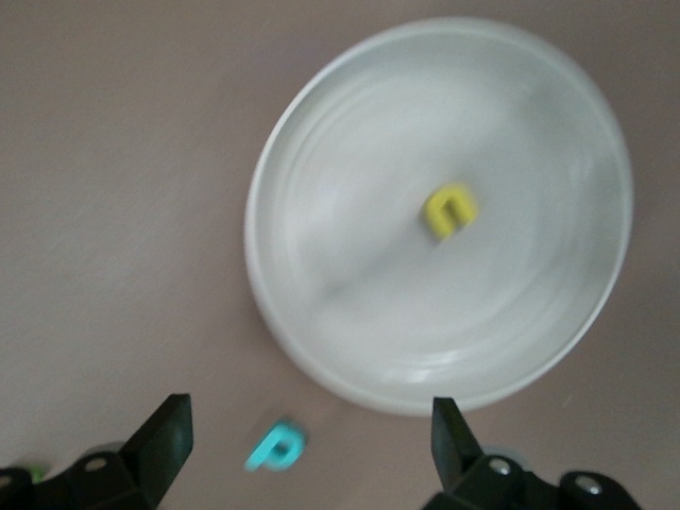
Input: For this image, determine the depth of the spot at pixel column 486, row 422. A rough figure will do. Tell me briefly.
Output: I'd estimate 26cm.
Input: For this image, determine the depth of the spot at pixel column 651, row 118. A rough figure will do. Tell me briefly.
Output: I'd estimate 23cm.
Input: For this image, determine the depth of the spot at pixel column 54, row 221. A rough figure will do. Tell me briefly.
Output: I'd estimate 22cm.
Input: For this image, determine the depth of the spot at pixel column 252, row 147. A rough figure will do. Tell me briefly.
Output: I'd estimate 22cm.
Input: For this image, determine the depth of the spot at pixel column 232, row 418. A rough figure will do. Tell me briefly.
Output: I'd estimate 25cm.
